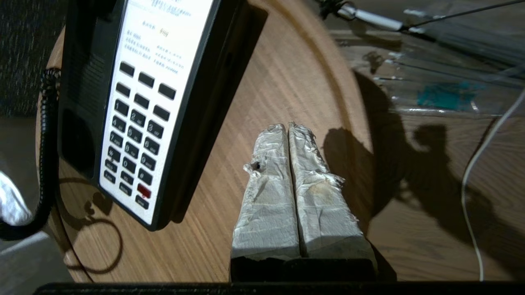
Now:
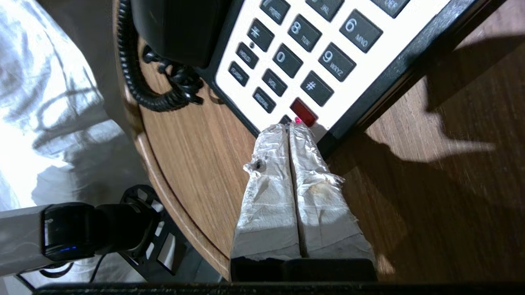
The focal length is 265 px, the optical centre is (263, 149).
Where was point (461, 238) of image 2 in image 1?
hidden
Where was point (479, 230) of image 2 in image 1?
hidden
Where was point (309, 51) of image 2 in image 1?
[136, 159]
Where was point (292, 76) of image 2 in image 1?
[132, 173]
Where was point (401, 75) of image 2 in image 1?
[172, 165]
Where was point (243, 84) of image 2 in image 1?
[112, 181]
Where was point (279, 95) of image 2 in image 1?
[130, 184]
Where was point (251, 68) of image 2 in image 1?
[114, 172]
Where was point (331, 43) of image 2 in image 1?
[143, 155]
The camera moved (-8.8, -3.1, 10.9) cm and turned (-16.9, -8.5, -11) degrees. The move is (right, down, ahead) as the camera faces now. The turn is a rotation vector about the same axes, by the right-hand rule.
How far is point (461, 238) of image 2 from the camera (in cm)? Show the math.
In image 1: hidden, so can't triangulate
Depth by eye: about 13.8 cm
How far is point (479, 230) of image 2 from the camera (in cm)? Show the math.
In image 1: hidden, so can't triangulate
Depth by eye: about 13.2 cm
